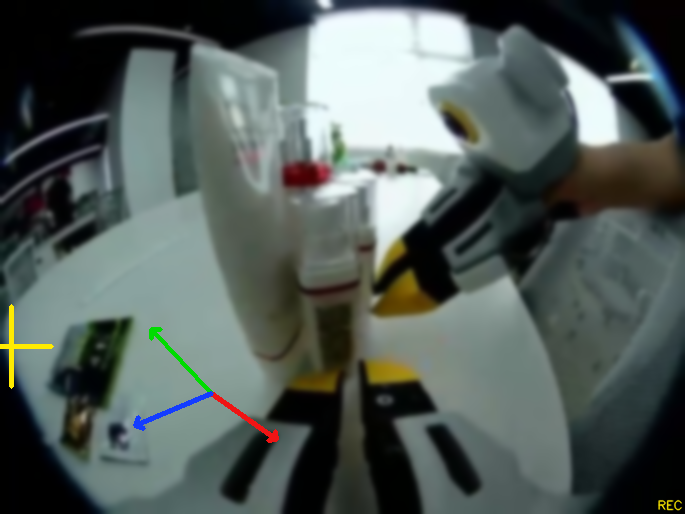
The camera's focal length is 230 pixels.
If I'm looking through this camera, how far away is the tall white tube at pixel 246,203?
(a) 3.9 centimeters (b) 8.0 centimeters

(b)

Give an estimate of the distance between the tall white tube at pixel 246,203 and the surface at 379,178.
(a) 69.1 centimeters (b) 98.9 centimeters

(b)

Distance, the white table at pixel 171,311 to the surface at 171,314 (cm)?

0.6 centimeters

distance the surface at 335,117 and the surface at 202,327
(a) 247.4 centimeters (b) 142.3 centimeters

(a)

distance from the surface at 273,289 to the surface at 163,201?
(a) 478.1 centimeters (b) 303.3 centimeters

(b)

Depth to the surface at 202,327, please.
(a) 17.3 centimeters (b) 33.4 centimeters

(a)

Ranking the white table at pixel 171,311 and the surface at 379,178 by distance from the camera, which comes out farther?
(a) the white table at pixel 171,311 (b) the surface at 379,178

(b)

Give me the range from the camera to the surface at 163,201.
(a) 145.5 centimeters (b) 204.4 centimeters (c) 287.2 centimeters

(b)

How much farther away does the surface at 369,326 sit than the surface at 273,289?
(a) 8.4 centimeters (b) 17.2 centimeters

(a)

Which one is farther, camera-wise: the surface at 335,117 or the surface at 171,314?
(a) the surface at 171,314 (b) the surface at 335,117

(b)

